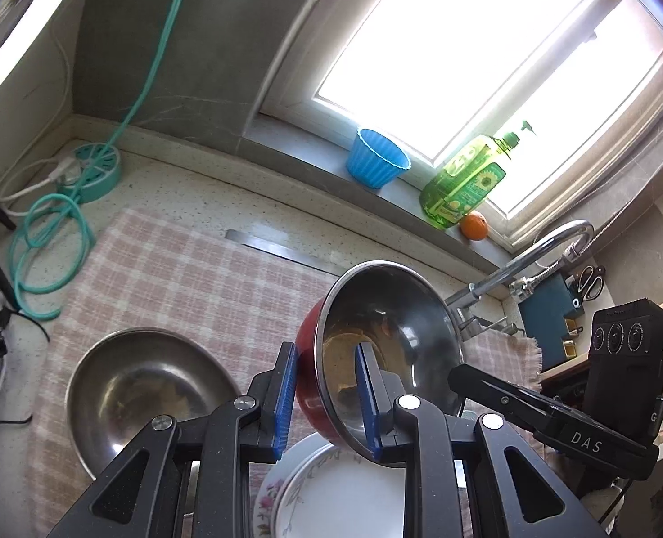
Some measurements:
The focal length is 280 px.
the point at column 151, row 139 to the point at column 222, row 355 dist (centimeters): 36.3
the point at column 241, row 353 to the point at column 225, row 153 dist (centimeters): 31.4
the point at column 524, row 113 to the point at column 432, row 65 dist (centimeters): 25.7
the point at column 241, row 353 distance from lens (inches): 10.5
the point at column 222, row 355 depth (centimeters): 25.6
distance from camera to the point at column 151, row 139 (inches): 13.6
